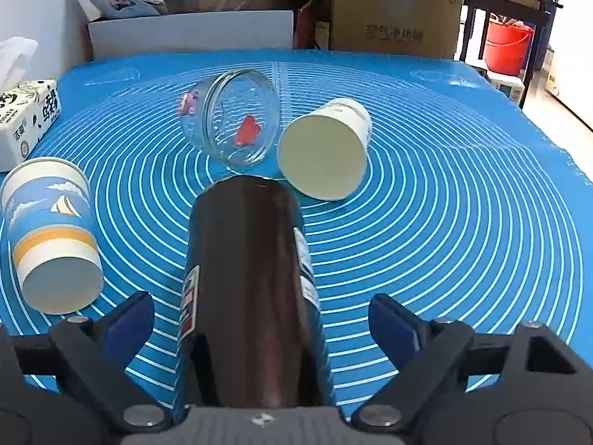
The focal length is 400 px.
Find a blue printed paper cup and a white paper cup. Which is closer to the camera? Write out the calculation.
Blue printed paper cup: pixel (45, 192), depth ≈ 21.9 cm
White paper cup: pixel (323, 146), depth ≈ 29.3 cm
Compare the depths: 21.9 < 29.3
Answer: blue printed paper cup
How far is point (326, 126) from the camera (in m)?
0.284
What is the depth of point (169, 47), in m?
0.633
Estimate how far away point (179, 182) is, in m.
0.334
